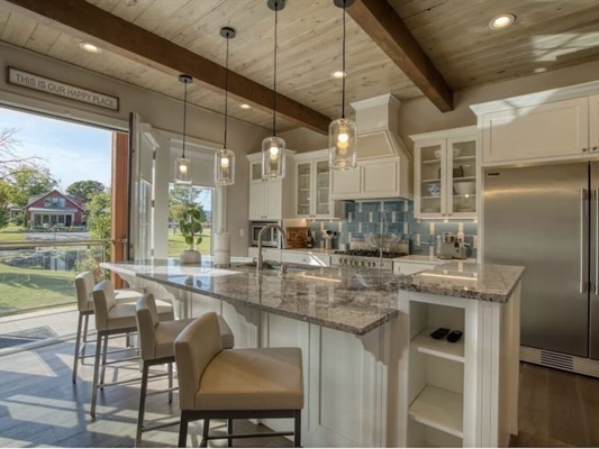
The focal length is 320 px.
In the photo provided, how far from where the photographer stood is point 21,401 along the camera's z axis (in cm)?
240

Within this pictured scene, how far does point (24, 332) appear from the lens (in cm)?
359

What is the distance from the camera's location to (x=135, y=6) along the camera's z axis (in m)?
2.38

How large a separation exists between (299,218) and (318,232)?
1.30ft

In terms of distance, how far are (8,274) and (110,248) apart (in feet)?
3.60

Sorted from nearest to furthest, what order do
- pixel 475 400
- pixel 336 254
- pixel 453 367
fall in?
pixel 475 400 < pixel 453 367 < pixel 336 254

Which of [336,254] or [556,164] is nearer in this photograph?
[556,164]

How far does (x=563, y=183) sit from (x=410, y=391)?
250 cm

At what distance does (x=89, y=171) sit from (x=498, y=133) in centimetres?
475

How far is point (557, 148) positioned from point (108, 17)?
3810mm

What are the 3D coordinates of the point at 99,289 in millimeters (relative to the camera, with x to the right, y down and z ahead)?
(-1345, 436, 2221)

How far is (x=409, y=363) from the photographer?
4.80 feet

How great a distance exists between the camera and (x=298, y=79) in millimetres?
3540

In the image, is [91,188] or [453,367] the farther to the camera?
[91,188]

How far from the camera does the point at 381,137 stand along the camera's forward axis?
157 inches

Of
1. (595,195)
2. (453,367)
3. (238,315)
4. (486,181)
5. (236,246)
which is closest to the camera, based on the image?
(453,367)

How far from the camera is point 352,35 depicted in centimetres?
266

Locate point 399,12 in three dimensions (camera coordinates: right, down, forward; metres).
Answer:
(0.73, -1.55, 2.33)

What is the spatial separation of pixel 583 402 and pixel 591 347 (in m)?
0.56

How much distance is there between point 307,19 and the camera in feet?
8.12

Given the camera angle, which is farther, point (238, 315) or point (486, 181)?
point (486, 181)

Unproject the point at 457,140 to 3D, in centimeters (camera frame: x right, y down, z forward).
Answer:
(178, -94, 355)

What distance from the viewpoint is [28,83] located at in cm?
308
